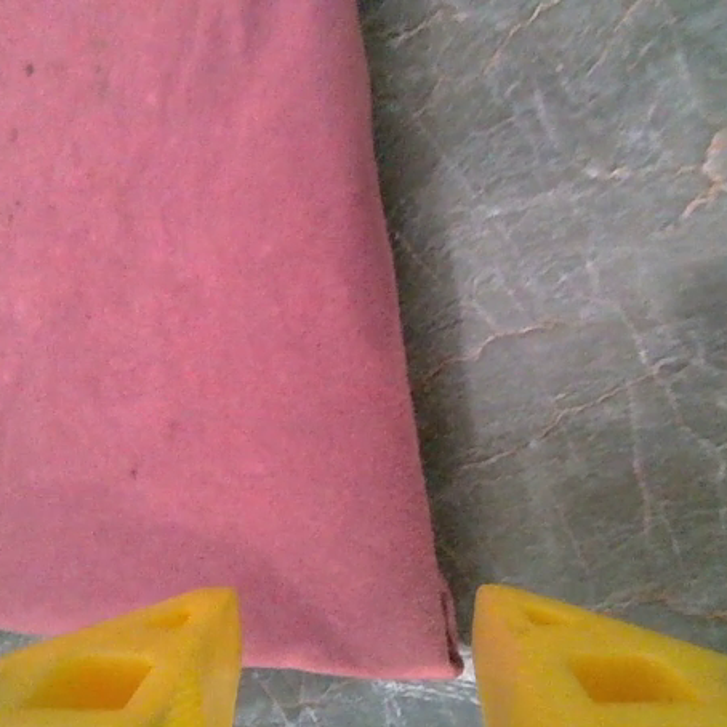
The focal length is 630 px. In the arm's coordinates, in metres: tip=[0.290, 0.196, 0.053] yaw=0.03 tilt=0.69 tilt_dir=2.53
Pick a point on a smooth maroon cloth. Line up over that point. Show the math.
Smooth maroon cloth: pixel (120, 351)
Spot straight below the gripper: (461, 545)
Offset right in the image ~ -0.094 m
Offset up in the image ~ 0.038 m
Image right, in the arm's axes = (cos(yaw), sin(yaw)) = (cos(0.03), sin(0.03)) = (1.000, 0.030)
Image up, in the arm's axes = (-sin(yaw), cos(yaw)) = (-0.030, 1.000)
Move = offset right * image right + offset up * image up = -0.094 * (1.000, 0.030) + 0.038 * (-0.030, 1.000) = (-0.095, 0.035) m
Target = tip + move = (0.290, 0.196) + (-0.095, 0.035) = (0.195, 0.231) m
Length of the move = sqrt((-0.095)**2 + 0.035**2) = 0.101 m
Lined up before the move (within 0.02 m)? 0.101 >= 0.02, so no
